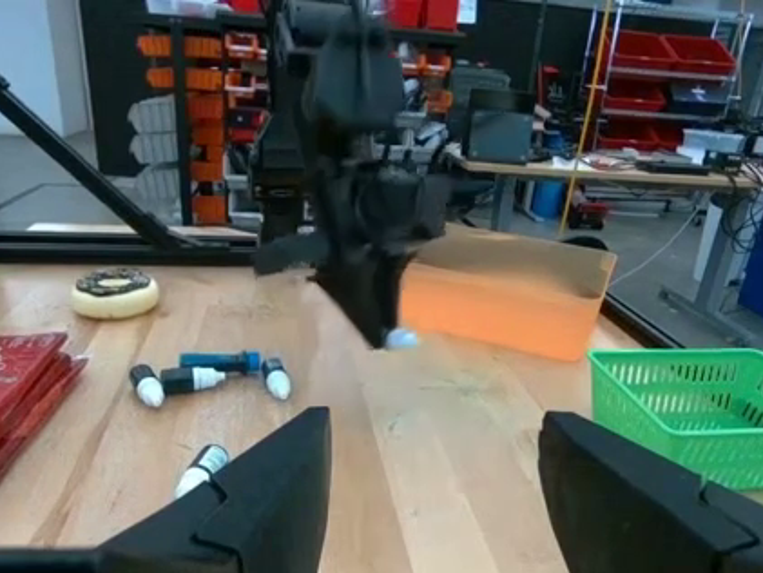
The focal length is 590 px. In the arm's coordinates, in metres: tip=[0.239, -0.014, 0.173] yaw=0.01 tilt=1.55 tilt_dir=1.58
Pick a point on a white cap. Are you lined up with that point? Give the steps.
White cap: at (405, 339)
Where the gripper would land if lowered vertically: below the picture
Gap right in the picture: about 0.020 m
Gap up in the picture: about 0.359 m
Picture right, in the arm's axes = (cos(yaw), sin(yaw)) = (cos(0.01), sin(0.01)) = (1.000, 0.010)
Picture up, in the arm's axes = (-sin(yaw), cos(yaw)) = (-0.010, 1.000)
Move = gap right * picture right + gap up * picture up = 0.020 * (1.000, 0.010) + 0.359 * (-0.010, 1.000) = (0.016, 0.359) m
Target = tip + move = (0.239, -0.014) + (0.016, 0.359) = (0.255, 0.345) m
Length of the move = sqrt(0.016^2 + 0.359^2) = 0.359 m
Lined up (within 0.02 m)? 0.359 >= 0.02, so no
